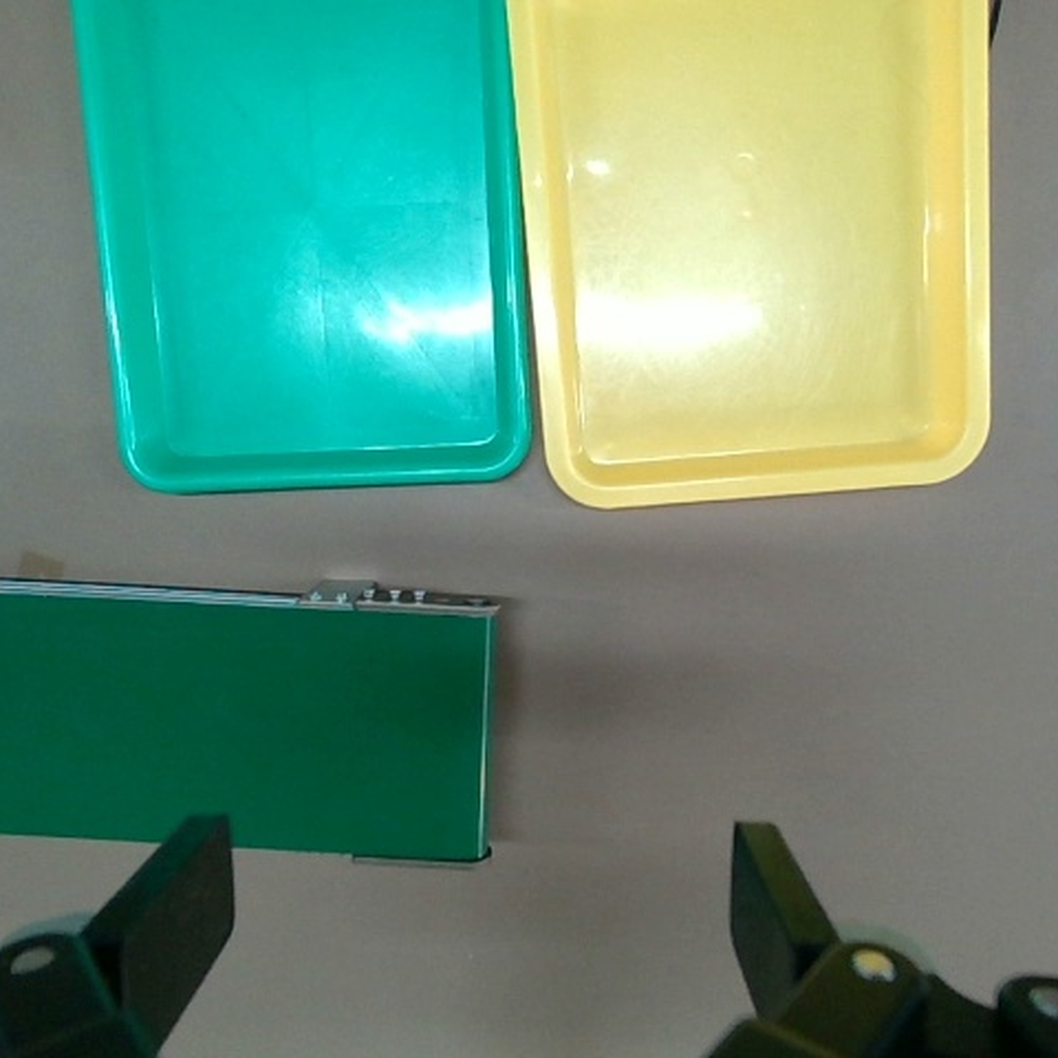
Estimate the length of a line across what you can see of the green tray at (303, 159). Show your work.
Real size ≈ 25.0 cm
Edges: (99, 251), (519, 226)
Apparent size = √((519 - 99)² + (251 - 226)²) = 421 px
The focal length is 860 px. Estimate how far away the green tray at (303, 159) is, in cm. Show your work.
Distance from the camera = focal length · real size / apparent size = 860 · 25.0 / 421 = 51.1 cm
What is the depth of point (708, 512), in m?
0.540
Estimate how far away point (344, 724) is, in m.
0.494
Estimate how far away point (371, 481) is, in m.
0.522
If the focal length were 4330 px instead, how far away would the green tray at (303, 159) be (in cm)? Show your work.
Distance from the camera = focal length · real size / apparent size = 4330 · 25.0 / 421 = 257.1 cm
